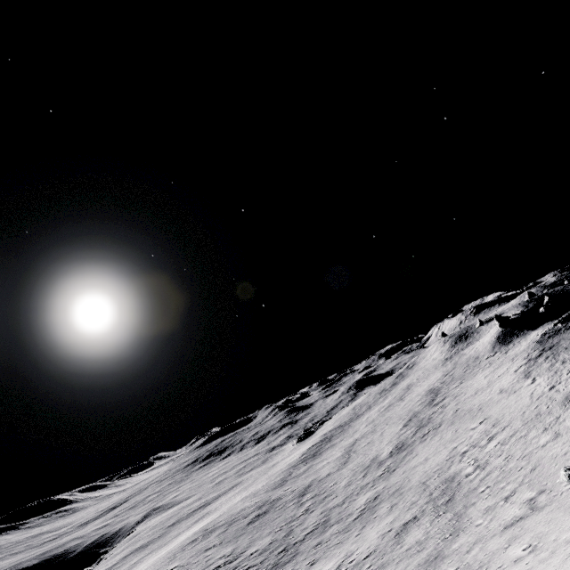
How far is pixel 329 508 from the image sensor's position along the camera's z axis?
32.8m

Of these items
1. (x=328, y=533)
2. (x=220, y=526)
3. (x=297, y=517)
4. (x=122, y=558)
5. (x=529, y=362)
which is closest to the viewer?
(x=328, y=533)

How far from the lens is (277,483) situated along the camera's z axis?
56188 millimetres

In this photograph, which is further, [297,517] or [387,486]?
[297,517]

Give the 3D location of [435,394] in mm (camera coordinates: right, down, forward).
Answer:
(28303, 20744, 53750)

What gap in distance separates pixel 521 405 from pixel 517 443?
7.83 metres

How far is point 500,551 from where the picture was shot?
13.8 metres

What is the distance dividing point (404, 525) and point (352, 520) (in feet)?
23.5

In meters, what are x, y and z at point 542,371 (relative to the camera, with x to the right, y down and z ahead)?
(30.62, 10.31, 33.84)

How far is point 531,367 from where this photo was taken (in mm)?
37688

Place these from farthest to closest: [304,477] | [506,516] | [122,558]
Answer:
[122,558] > [304,477] > [506,516]

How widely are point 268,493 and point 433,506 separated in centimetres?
3796

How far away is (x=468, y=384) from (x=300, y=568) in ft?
127

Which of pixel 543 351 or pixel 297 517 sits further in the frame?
pixel 543 351

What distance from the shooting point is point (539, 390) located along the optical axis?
29891 mm

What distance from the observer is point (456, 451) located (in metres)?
29.1

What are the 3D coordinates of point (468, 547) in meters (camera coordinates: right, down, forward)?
(10.08, 14.37, 15.62)

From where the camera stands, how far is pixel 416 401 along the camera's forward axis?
2283 inches

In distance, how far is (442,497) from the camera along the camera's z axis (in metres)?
23.2

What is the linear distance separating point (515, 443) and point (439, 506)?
823 centimetres

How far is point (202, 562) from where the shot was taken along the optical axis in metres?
33.8

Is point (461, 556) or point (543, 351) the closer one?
point (461, 556)

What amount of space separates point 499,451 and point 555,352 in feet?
75.3
